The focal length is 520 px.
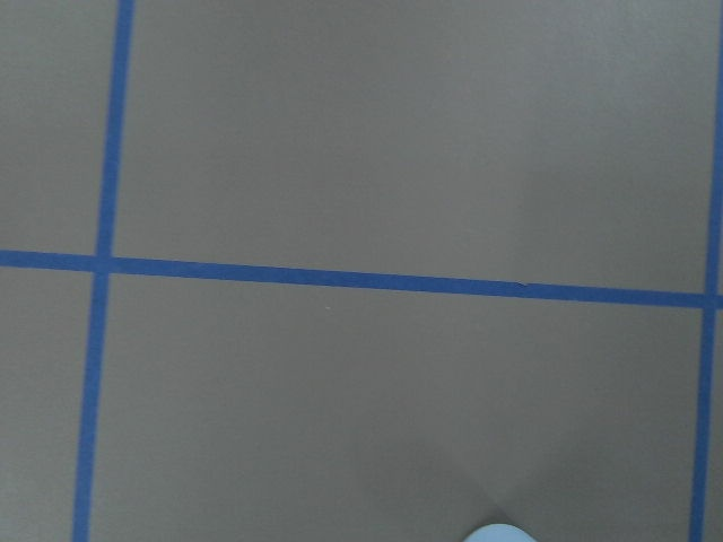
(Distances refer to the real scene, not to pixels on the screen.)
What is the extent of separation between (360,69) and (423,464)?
0.261 meters

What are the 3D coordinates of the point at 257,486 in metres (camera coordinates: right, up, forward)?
(-0.067, -0.136, 0.334)

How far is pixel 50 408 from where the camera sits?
323 mm

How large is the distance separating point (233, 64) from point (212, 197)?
0.085m

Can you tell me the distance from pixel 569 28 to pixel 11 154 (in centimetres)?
36.9

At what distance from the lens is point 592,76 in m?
0.354

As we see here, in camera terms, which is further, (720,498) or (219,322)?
(720,498)

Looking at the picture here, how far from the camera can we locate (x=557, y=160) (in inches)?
13.85

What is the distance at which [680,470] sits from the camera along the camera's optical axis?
1.173 ft

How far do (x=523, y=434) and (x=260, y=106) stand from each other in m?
0.275

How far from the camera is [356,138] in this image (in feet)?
1.117

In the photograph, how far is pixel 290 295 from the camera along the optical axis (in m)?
0.336

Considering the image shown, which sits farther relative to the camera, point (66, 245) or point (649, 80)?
point (649, 80)

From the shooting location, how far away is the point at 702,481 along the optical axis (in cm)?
35.8

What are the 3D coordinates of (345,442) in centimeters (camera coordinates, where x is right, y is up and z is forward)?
(-1.1, -10.9, 33.9)

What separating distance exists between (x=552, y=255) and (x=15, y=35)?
14.56 inches

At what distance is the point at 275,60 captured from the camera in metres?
0.336

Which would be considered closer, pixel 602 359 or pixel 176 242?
pixel 176 242

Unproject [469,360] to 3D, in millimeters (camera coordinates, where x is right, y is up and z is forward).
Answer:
(71, -58, 346)

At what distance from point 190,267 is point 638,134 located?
0.312m

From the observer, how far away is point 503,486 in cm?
34.7
